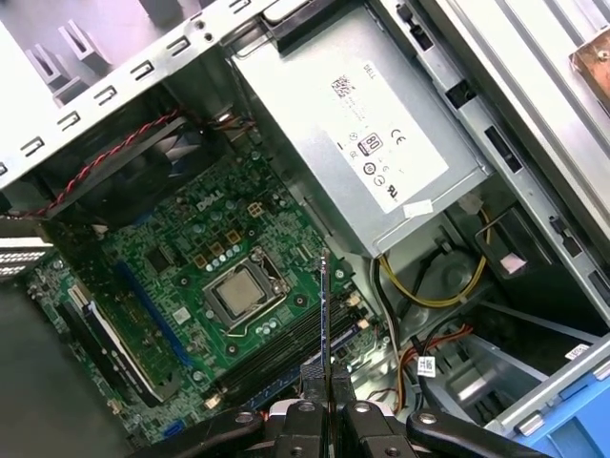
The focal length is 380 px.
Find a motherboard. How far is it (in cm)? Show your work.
Location: (185, 309)
Edge pixels: (70, 346), (324, 247)
Apparent span = √((324 − 70)² + (346 − 247)²) = 273 px
Actual span ≈ 24.6 cm
Depth = focal length × actual span ÷ apparent span = 380 × 24.6 ÷ 273 = 34.2 cm
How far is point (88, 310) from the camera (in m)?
0.273
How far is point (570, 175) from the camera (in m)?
0.185
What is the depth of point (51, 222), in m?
0.282
